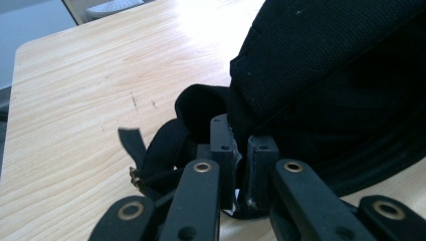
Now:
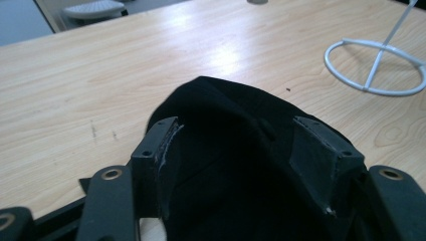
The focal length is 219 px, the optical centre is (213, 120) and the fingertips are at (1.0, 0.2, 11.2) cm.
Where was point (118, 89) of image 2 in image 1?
[152, 65]
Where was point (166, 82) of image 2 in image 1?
[197, 56]
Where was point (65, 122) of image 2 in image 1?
[108, 94]
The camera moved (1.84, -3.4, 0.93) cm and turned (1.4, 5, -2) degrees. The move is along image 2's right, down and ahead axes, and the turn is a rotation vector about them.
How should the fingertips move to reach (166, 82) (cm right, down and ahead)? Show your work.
In image 1: (197, 56)
Lens distortion: small
Without the rotation = (197, 56) rotated by (-1.4, -5, 2) degrees = (180, 60)
Parallax in y = 60 - 82 = -22 px
Pixels from centre = 60 - 120 = -60 px
Depth = (focal length · move down - pixels from centre · move ahead) / parallax = (219 · (-3.4) - (-60) · 0.93) / (-22) = (-744.6 - (-55.8)) / (-22) = -688.8 / (-22) = 31.3 cm
Right of the camera = (x - centre x) · depth / focal length = (166 - 213) · 31.3 / 219 = -6.7 cm
Down from the camera = (y - centre y) · depth / focal length = (82 - 120) · 31.3 / 219 = -5.4 cm
Offset = (right, down, depth) - fingertips = (-6.7, -5.4, 31.3) - (1.0, 0.2, 11.2) = (-7.7, -5.6, 20.1) cm
Between the fingers? no
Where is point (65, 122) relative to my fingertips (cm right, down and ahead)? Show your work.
In image 1: (108, 94)
Lens distortion: small
Without the rotation = (108, 94) rotated by (-1.4, -5, 2) degrees = (85, 94)
Parallax in y = 94 - 122 = -28 px
Pixels from centre = 94 - 120 = -26 px
Depth = (focal length · move down - pixels from centre · move ahead) / parallax = (219 · (-3.4) - (-26) · 0.93) / (-28) = (-744.6 - (-24.18)) / (-28) = -720.42 / (-28) = 25.7 cm
Right of the camera ≈ -17.5 cm
Down from the camera ≈ 0.2 cm
Offset = (right, down, depth) - fingertips = (-17.5, 0.2, 25.7) - (1.0, 0.2, 11.2) = (-18.5, 0.0, 14.5) cm
Between the fingers? no
